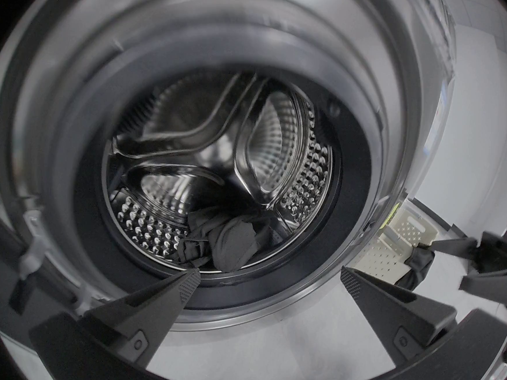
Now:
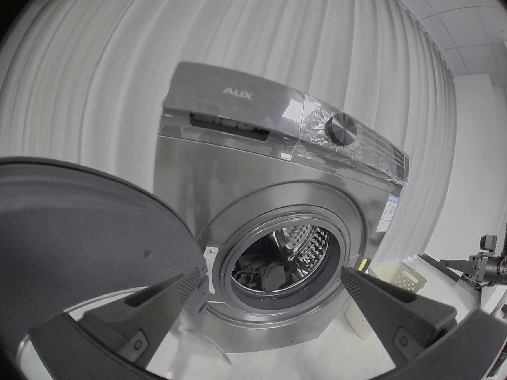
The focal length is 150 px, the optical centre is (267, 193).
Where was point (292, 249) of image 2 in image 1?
[269, 193]
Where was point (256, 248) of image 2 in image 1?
[214, 196]
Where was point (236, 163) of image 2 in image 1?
out of view
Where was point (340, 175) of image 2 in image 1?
out of view
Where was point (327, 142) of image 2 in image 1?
out of view
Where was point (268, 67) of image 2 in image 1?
out of view
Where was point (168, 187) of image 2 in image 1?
out of view
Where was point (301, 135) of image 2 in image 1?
out of view
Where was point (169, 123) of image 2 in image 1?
out of view
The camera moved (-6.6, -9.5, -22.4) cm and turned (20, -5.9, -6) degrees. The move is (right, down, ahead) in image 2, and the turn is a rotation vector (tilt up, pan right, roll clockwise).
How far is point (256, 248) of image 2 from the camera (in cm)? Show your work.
In image 1: (214, 196)
Lens distortion: small
Without the rotation = (214, 196) rotated by (-20, 5.9, 6) degrees = (225, 245)
Parallax in x = 225 - 256 = -31 px
Pixels from centre = 225 - 267 = -42 px
Depth = (focal length × move right - pixels from centre × move ahead) / parallax = (150 × (-6.6) - (-42) × (-22.4)) / (-31) = (-990 - 940.8) / (-31) = -1930.8 / (-31) = 62.3 cm
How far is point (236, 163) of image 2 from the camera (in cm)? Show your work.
In image 1: out of view, so can't triangulate
Estimated depth ≈ 22.4 cm
